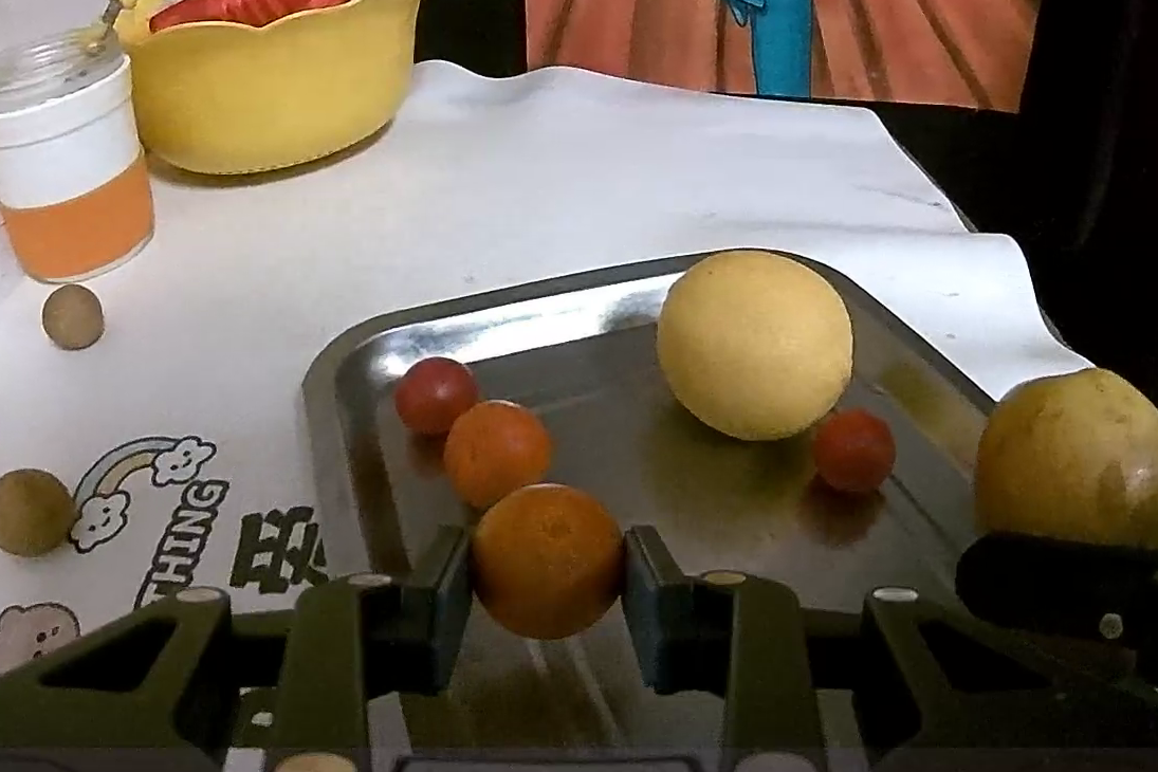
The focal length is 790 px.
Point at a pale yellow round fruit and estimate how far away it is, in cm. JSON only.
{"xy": [755, 345], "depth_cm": 21.1}
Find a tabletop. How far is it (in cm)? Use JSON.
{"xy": [538, 194], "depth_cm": 39.0}
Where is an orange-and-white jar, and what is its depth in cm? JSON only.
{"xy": [62, 173], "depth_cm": 29.8}
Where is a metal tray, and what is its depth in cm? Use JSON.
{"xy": [680, 504], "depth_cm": 21.7}
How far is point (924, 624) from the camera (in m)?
0.09
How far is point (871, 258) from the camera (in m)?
0.32
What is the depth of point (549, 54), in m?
0.77
